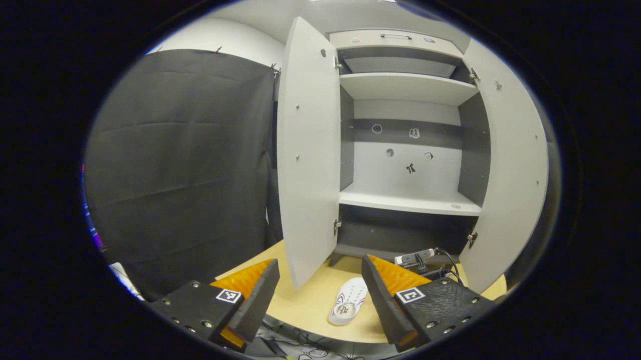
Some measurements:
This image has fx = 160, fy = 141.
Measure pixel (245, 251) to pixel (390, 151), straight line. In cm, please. Roughly 129.6 cm
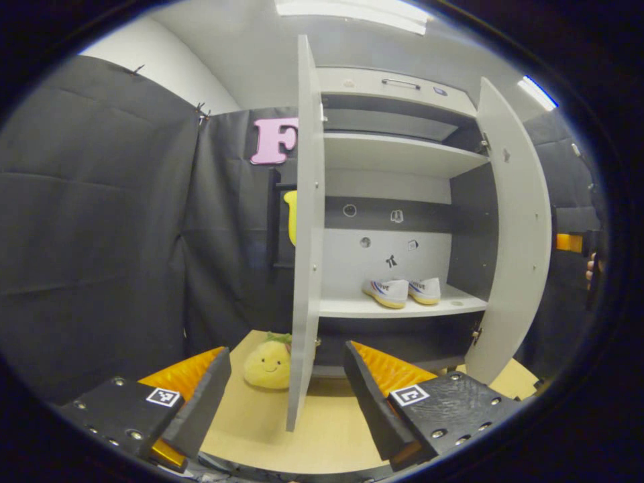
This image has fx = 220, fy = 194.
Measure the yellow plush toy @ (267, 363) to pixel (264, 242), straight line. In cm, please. Roughly 63.9 cm
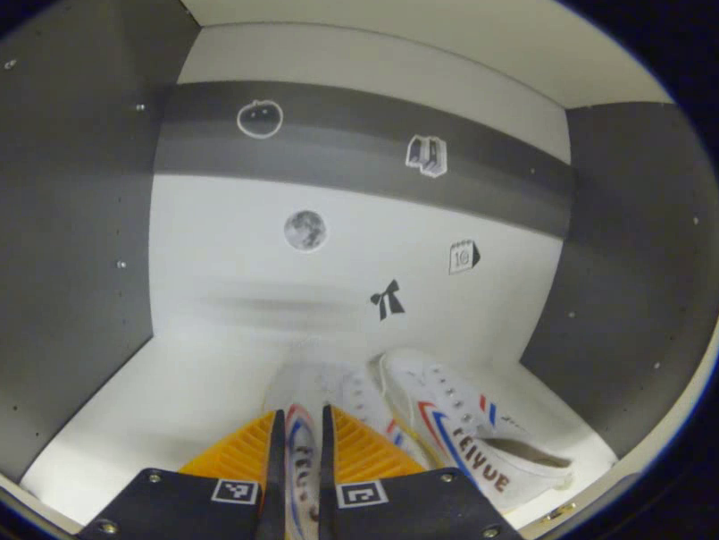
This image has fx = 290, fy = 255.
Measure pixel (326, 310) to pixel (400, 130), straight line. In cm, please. Roughly 21.7 cm
